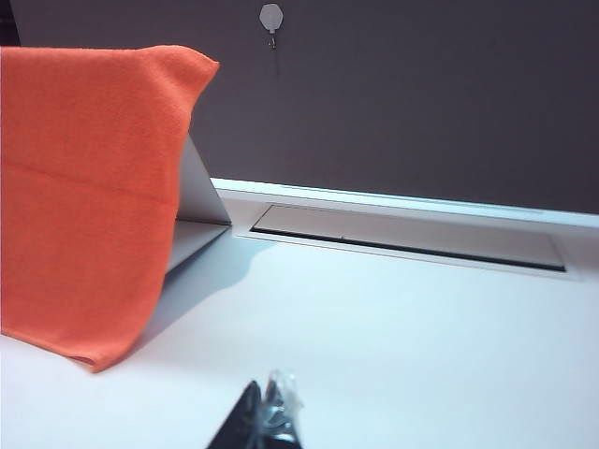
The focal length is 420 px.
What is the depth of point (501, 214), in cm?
58.9
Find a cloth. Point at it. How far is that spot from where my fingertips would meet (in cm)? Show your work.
Where the fingertips would meet: pixel (265, 388), depth ≈ 9.6 cm
Cloth: pixel (84, 187), depth ≈ 35.6 cm
Forward = object depth − fingertip depth = 35.6 − 9.6 = 26.0 cm
Right of the fingertips ≈ -17.4 cm
Down from the fingertips ≈ -6.7 cm
Distance = √(forward² + right² + down²) = √(26.0² + (-17.4)² + (-6.7)²) = 32.0 cm
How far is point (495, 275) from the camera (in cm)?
45.8
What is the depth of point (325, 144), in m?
0.608
